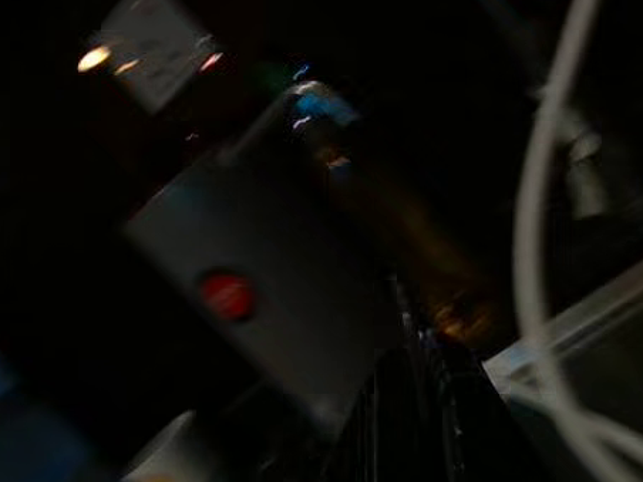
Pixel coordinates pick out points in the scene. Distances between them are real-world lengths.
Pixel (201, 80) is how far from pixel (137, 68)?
Straight-line distance, pixel (137, 68) to pixel (201, 80): 6.0 centimeters.
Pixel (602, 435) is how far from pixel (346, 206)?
Straight-line distance, pixel (346, 206) to pixel (602, 435): 24.3 centimeters.
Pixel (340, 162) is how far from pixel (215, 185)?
Straight-line distance, pixel (215, 185) to pixel (340, 162): 9.4 centimeters.
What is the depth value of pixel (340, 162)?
The camera sees pixel (340, 162) at a depth of 42.8 centimeters.
